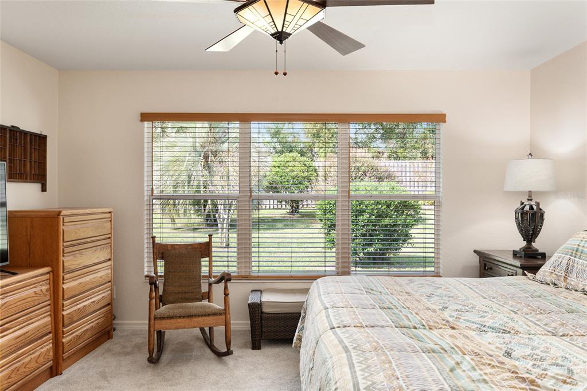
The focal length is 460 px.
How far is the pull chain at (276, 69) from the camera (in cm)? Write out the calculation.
Edge pixels: (276, 41), (276, 75)
True size ≈ 15.5 cm
Size in the image = 75 − 41 = 34 px
Depth = focal length × true size / size in the image = 460 × 15.5 / 34 = 209.7 cm
